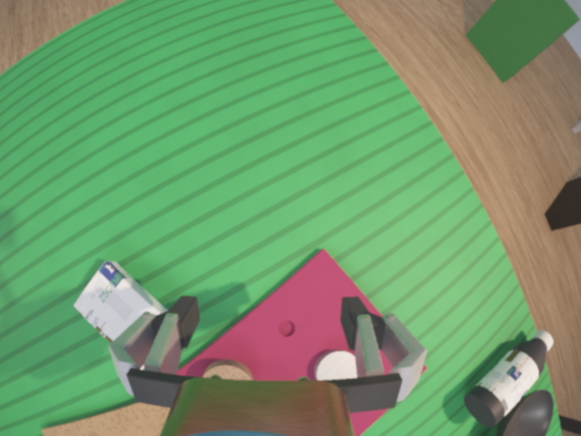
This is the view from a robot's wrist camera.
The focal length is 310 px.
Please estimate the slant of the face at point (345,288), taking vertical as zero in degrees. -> Around 90 deg
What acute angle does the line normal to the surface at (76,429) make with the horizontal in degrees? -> Around 79 deg
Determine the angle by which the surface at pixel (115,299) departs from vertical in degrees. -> Around 90 deg
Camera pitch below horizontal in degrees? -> Around 76 deg
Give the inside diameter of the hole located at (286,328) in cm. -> Around 1.5 centimetres
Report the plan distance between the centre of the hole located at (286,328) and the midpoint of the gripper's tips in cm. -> Around 3.3 centimetres
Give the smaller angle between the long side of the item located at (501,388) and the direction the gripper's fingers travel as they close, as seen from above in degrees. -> Around 28 deg
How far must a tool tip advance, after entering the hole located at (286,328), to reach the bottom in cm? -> Around 0.4 centimetres
